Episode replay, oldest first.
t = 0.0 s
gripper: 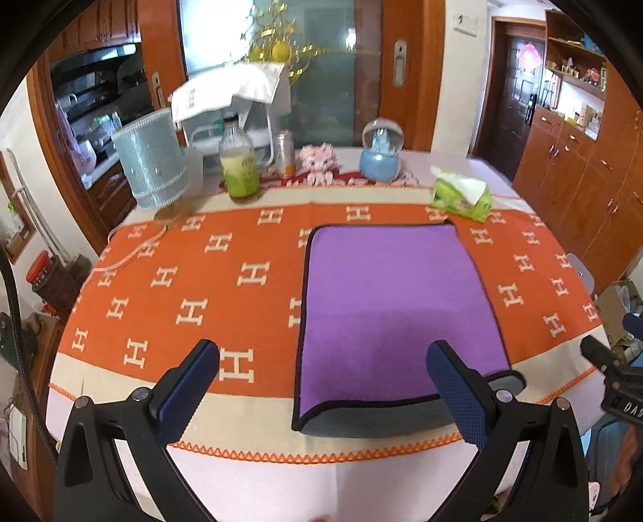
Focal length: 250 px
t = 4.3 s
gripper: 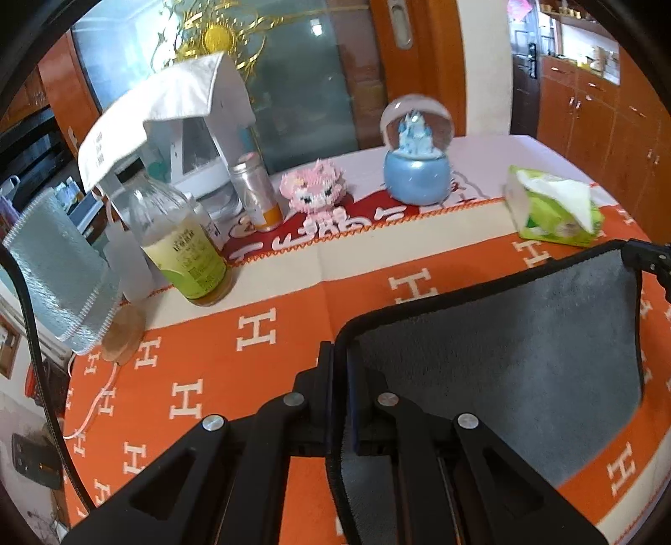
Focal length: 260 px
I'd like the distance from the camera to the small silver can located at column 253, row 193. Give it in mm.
334 mm

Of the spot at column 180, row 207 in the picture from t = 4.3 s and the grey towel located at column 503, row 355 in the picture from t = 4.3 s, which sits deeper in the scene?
The spot at column 180, row 207 in the picture from t = 4.3 s

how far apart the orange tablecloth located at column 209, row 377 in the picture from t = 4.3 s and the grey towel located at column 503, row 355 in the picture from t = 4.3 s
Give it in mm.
295 mm

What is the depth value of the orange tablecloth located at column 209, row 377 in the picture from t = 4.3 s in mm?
243 mm

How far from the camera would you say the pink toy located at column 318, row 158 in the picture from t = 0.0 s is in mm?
536 mm

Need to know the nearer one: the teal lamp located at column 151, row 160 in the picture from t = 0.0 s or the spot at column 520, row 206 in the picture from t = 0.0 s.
The teal lamp located at column 151, row 160 in the picture from t = 0.0 s

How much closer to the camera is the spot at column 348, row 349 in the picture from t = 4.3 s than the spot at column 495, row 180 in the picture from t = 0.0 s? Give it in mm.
514 mm

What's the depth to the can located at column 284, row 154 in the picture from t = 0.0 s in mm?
553 mm

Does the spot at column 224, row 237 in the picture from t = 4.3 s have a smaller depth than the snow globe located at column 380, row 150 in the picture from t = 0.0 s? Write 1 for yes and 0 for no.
1

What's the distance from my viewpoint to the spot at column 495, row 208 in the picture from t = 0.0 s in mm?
508 mm

